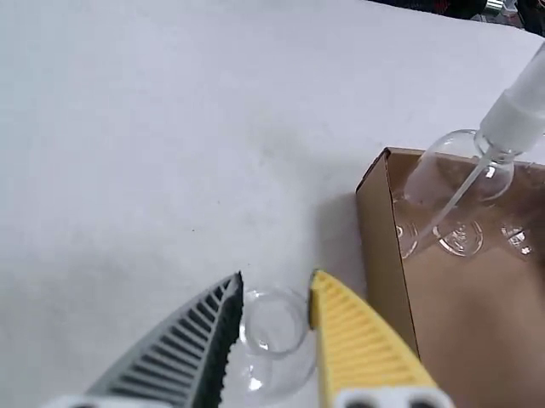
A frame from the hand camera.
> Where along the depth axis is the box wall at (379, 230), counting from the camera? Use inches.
8.7 in
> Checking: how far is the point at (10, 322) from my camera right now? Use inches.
7.5 in
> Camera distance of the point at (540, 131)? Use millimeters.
151 mm
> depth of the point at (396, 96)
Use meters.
0.305 m
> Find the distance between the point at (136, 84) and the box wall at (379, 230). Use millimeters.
189 mm
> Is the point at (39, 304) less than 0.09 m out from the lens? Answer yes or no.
no
